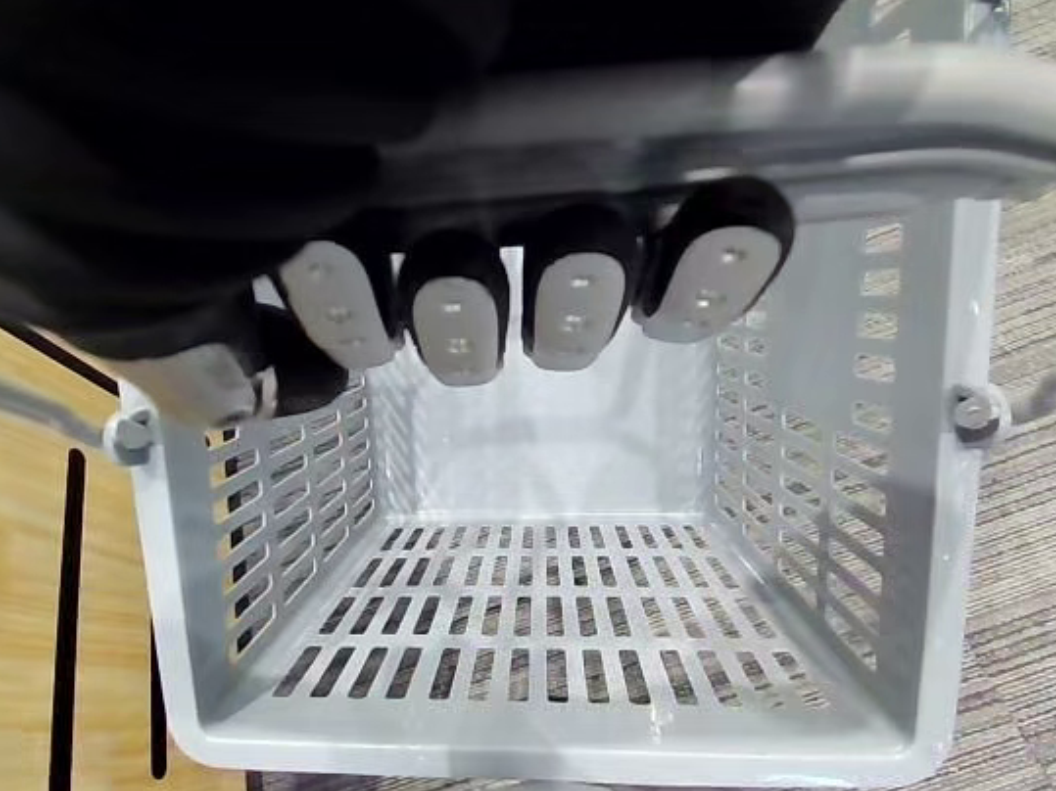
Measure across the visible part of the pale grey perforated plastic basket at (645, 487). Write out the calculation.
Actual span ~ 26.5 cm
Opposite edges: (136, 480), (974, 492)
Span in the image = sqrt((974 - 136)**2 + (492 - 480)**2) = 838 px
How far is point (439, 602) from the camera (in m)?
0.303
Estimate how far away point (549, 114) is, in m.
0.062
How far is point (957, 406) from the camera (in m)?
0.172
